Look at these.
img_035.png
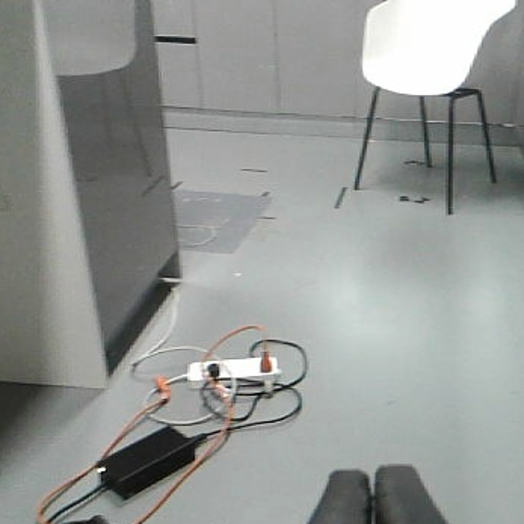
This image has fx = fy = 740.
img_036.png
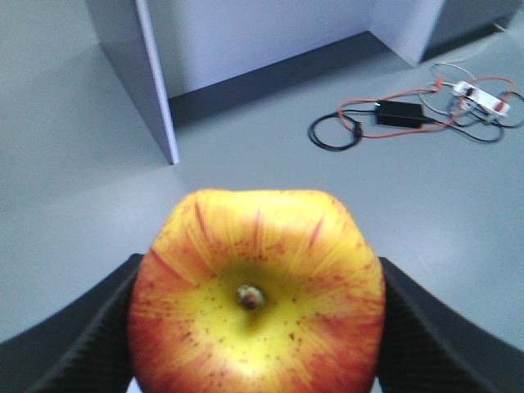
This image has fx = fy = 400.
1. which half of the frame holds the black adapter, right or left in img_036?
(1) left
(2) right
2
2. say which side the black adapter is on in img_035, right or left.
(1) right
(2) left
2
